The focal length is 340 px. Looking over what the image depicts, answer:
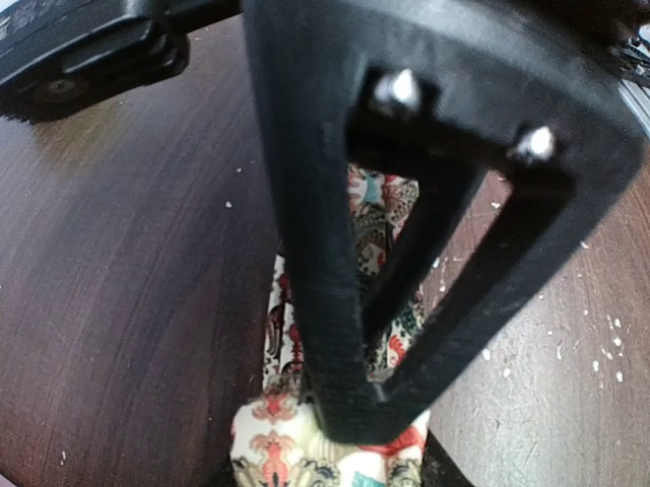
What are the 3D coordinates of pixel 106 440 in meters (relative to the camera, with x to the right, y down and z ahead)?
(-0.084, 0.069, 0.094)

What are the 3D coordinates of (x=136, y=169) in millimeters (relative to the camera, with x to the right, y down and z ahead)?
(-110, -47, 166)

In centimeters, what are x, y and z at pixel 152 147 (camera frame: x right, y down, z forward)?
(-10.6, -6.2, 17.5)

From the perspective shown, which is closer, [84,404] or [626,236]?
[84,404]

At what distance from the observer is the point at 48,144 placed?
196 mm

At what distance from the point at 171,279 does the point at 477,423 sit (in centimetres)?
12.6

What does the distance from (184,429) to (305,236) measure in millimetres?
97

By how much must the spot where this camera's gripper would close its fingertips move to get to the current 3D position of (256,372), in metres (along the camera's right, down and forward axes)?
(-0.027, -0.013, 0.015)

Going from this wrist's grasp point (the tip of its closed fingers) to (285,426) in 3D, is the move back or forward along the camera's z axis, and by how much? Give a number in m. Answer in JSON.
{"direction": "back", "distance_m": 0.025}

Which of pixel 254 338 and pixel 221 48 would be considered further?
pixel 221 48

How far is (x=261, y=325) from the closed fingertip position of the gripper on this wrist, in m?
0.045

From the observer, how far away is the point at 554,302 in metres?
0.115

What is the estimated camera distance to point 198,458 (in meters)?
0.093

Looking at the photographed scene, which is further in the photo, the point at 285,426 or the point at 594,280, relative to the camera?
the point at 594,280

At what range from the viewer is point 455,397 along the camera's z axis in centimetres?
10.1

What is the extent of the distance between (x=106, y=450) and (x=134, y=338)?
46 millimetres

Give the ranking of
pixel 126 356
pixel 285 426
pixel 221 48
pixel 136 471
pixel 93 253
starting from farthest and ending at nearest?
pixel 221 48 → pixel 93 253 → pixel 126 356 → pixel 136 471 → pixel 285 426

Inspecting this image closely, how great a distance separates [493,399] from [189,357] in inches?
4.19

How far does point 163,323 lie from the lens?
11.9 cm

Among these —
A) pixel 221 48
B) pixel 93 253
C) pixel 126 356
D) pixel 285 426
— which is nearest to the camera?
pixel 285 426

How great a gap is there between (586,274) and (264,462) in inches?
5.57

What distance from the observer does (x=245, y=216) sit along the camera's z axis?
0.143 metres

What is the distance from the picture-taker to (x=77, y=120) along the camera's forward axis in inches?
8.19

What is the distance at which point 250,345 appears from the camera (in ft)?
0.372

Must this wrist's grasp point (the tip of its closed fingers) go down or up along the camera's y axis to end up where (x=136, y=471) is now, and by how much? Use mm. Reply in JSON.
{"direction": "down", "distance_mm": 23}

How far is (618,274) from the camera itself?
119 mm

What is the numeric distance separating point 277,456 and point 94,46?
0.095 meters
